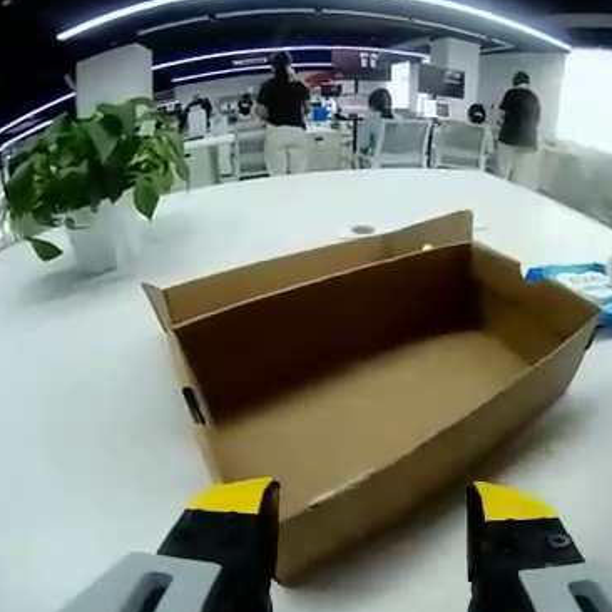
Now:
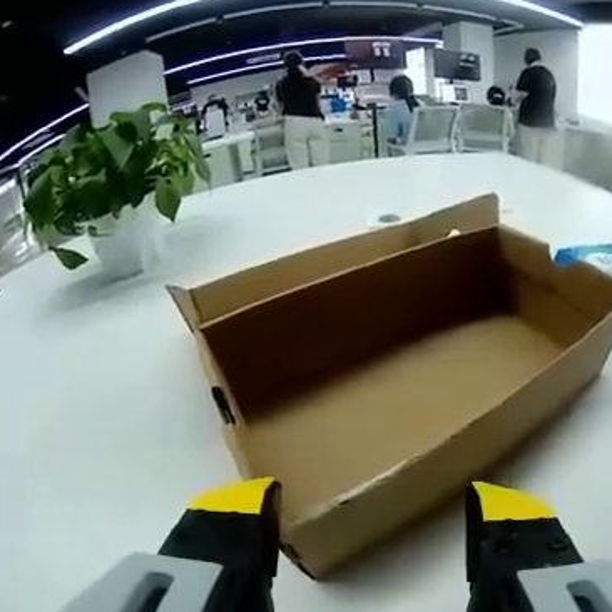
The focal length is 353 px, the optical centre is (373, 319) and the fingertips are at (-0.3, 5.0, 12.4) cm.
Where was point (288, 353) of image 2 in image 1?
[259, 357]
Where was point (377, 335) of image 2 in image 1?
[347, 344]
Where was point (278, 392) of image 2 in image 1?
[249, 395]
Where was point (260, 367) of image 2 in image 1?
[230, 369]
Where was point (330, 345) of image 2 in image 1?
[301, 351]
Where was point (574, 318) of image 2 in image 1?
[543, 335]
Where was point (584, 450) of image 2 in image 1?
[549, 463]
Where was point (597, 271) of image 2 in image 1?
[567, 290]
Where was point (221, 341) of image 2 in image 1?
[193, 343]
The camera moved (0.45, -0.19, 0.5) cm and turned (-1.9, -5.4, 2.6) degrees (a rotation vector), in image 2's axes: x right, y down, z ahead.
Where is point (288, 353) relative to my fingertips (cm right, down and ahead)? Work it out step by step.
In image 1: (259, 357)
Lens distortion: too large to triangulate
Estimated depth: about 27.2 cm
Right of the camera: about -6.7 cm
Down from the camera: about 2.7 cm
From the fingertips = (right, down, depth) - fingertips = (-6.7, 2.7, 27.2) - (-0.3, 5.0, 12.4) = (-6.4, -2.3, 14.8) cm
Would closing now pinch that exact spot? no
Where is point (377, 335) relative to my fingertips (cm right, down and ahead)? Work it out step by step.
In image 1: (347, 344)
Lens distortion: small
Without the rotation = (347, 344) rotated by (1.9, 5.4, -2.6) degrees = (381, 333)
Shift in x = 381 - 377 = 4 px, too small to triangulate
Estimated depth: about 31.3 cm
Right of the camera = (x - centre x) * depth / focal length = (377 - 373) * 31.3 / 353 = 0.4 cm
Down from the camera = (y - centre y) * depth / focal length = (335 - 319) * 31.3 / 353 = 1.4 cm
From the fingertips = (right, down, depth) - fingertips = (0.4, 1.4, 31.3) - (-0.3, 5.0, 12.4) = (0.7, -3.6, 18.9) cm
Would closing now pinch that exact spot? no
